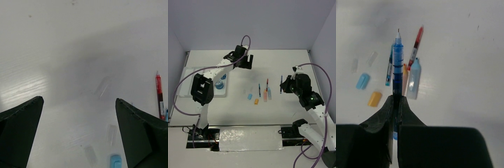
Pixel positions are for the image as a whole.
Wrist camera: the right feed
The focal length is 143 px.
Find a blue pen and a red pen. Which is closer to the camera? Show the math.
Blue pen: pixel (398, 64), depth ≈ 12.5 cm
Red pen: pixel (415, 49), depth ≈ 35.9 cm
Compare the depths: 12.5 < 35.9
Closer to the camera: blue pen
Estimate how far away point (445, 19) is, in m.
0.347
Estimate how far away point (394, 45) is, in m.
0.120
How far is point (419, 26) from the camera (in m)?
0.369
